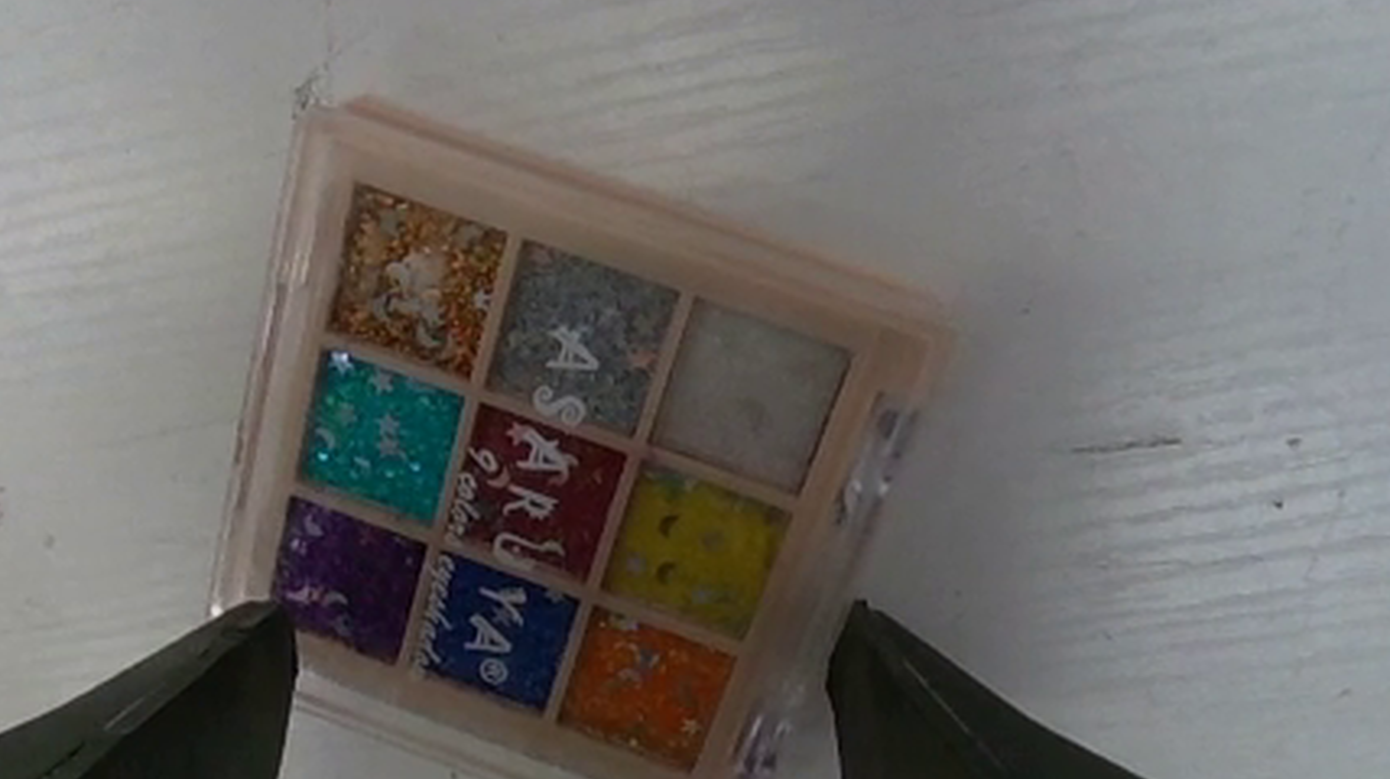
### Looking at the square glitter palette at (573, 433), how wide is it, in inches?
roughly 2.9 in

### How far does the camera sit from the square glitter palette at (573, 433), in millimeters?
The camera is 141 mm from the square glitter palette at (573, 433).

